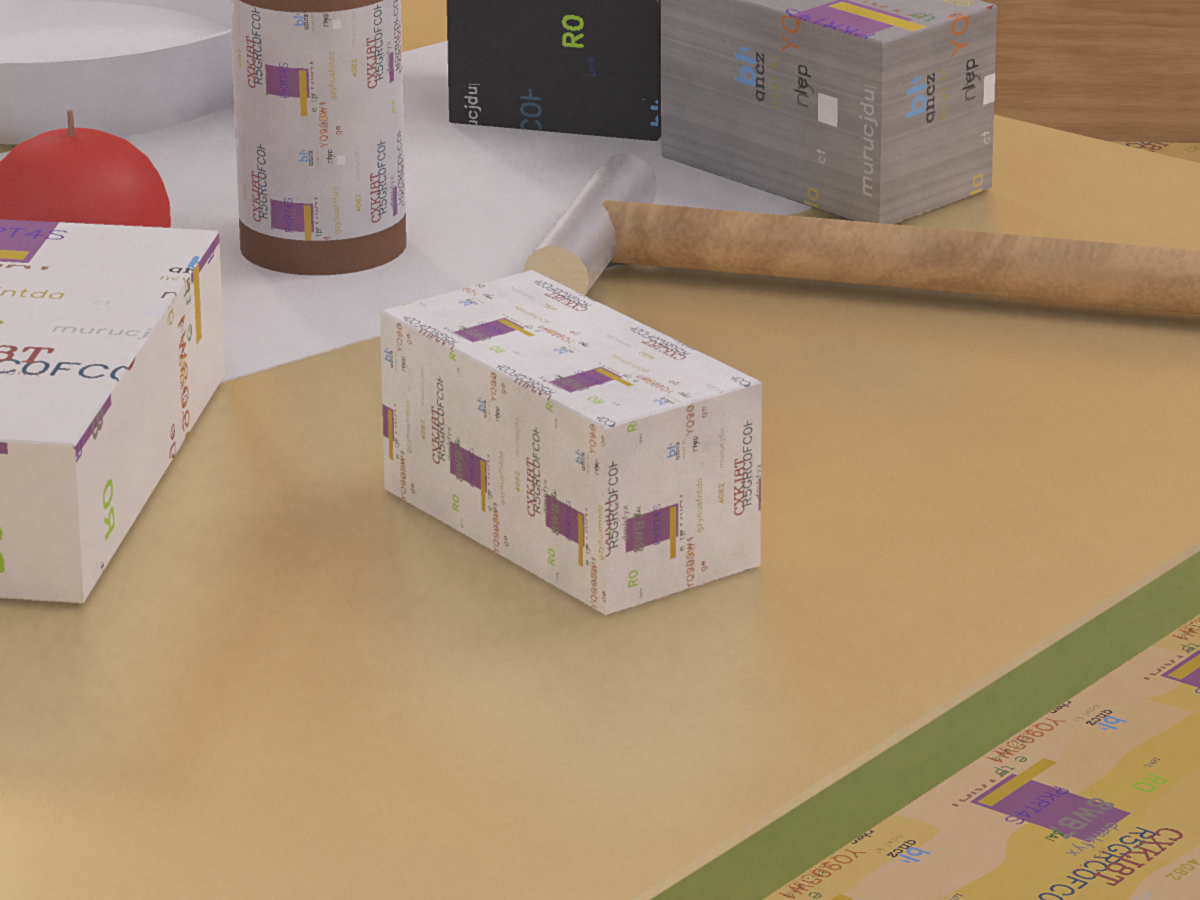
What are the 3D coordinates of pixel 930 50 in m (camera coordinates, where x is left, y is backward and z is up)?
(-0.135, -1.899, 0.163)

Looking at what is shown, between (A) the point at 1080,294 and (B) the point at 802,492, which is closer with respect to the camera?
(B) the point at 802,492

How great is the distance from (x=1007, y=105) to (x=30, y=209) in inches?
109.65

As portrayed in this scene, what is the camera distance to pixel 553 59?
6.590ft

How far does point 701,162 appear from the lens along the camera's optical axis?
1.975 meters

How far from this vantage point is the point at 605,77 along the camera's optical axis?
6.579 ft

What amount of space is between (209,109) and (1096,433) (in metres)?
0.506

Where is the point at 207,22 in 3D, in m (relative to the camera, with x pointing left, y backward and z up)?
(0.182, -2.154, 0.198)

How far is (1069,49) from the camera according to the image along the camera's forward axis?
4476 mm

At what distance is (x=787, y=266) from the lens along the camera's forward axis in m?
1.846

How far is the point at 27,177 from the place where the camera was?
180.1 centimetres

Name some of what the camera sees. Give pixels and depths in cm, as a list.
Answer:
- hammer [849, 250]: 183.7 cm

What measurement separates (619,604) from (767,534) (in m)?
0.082

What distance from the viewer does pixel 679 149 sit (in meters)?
1.982

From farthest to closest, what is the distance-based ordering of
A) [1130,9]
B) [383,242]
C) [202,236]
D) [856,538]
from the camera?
[1130,9] > [383,242] > [202,236] > [856,538]

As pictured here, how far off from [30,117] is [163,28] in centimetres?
16.1

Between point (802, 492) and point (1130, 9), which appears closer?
point (802, 492)

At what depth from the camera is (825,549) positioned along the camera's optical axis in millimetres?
1622
